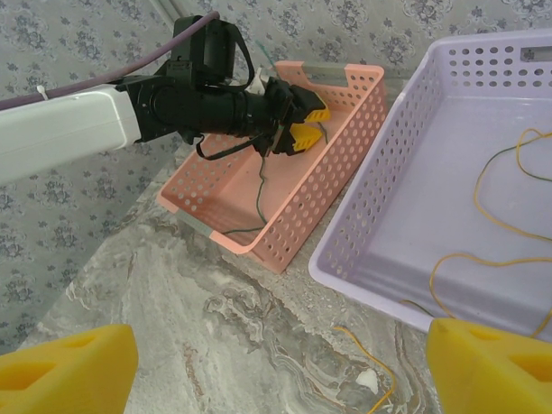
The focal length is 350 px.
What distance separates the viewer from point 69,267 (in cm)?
67.4

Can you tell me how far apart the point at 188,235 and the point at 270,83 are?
26.0 cm

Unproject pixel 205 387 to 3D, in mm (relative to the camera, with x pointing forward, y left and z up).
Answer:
(391, 79, -201)

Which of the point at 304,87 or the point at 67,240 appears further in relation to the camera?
the point at 67,240

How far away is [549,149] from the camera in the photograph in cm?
36.7

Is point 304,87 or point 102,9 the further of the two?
point 102,9

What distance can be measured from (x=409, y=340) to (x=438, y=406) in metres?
0.056

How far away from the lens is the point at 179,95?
351 mm

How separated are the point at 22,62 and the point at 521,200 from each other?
0.715 metres

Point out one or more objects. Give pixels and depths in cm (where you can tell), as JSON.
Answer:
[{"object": "yellow cable", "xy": [484, 212]}, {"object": "purple basket", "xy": [366, 214], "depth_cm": 37.6}, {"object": "pink basket", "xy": [285, 250], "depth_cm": 41.4}, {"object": "green cable", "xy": [260, 190]}]

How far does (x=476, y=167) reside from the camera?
39.2 cm

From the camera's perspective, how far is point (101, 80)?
13.26 inches

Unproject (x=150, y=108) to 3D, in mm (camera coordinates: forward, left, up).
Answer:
(336, 121, 94)

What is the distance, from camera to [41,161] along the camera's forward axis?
28.6cm

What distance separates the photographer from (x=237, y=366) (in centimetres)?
38.8

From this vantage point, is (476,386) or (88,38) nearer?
(476,386)

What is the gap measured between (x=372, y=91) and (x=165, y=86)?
24.3 centimetres

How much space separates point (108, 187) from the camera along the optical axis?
696mm
